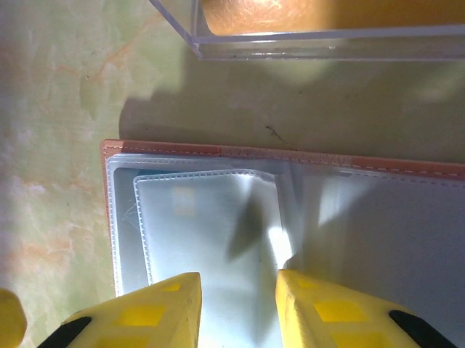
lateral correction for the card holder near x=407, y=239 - Right
